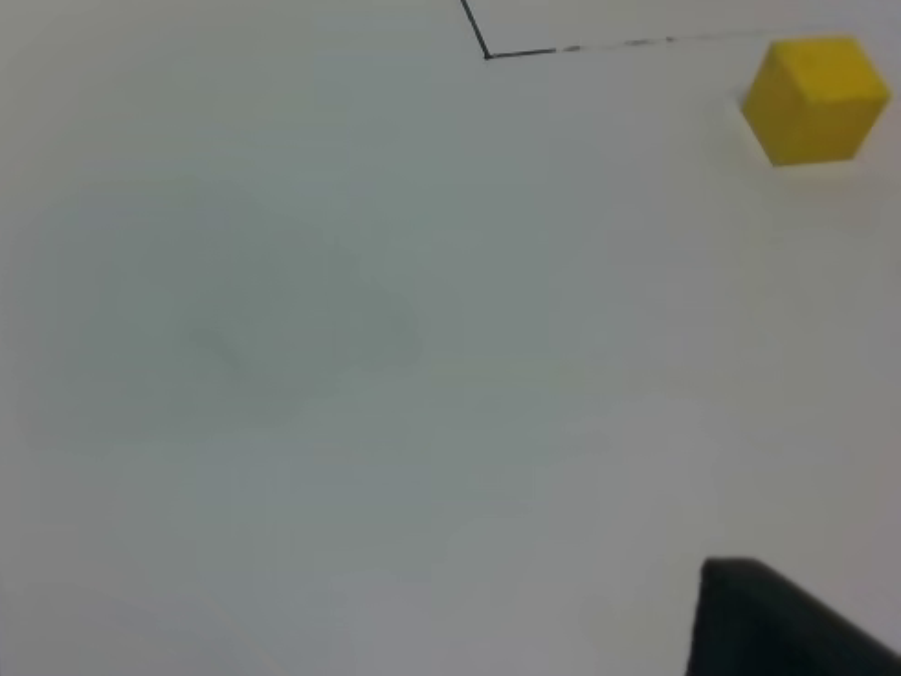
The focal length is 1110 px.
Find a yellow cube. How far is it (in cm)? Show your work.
Pixel: (817, 98)
Opposite edges: (812, 40), (820, 161)
Apparent size = √((820 - 812)² + (161 - 40)²) = 121 px
Actual size ≈ 5.3 cm
Depth = focal length × actual size / apparent size = 1110 × 5.3 / 121 = 48.6 cm
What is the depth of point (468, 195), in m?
0.489
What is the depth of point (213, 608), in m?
0.371
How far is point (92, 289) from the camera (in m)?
0.450
